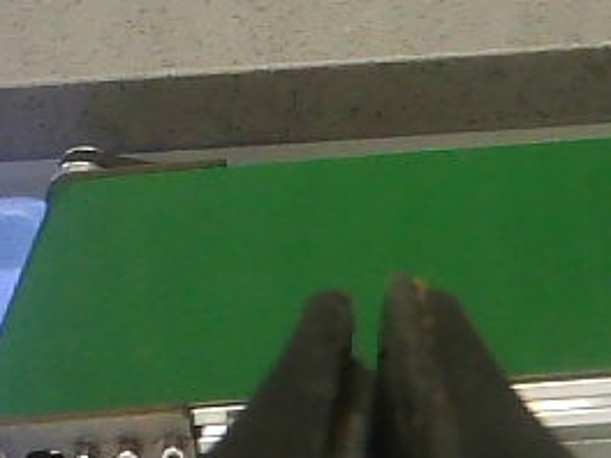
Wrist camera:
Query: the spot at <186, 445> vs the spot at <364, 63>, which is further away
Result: The spot at <364, 63> is more distant.
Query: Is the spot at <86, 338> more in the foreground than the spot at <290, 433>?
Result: no
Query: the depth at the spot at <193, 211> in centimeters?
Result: Depth: 47.9 centimetres.
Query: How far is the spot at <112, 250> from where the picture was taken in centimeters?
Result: About 46.2 centimetres from the camera.
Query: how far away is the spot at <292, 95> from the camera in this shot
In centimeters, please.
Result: 53.7 centimetres.
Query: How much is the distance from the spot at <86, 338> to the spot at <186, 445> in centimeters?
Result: roughly 6.2 centimetres
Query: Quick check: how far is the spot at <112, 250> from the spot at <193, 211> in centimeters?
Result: Close to 3.8 centimetres.
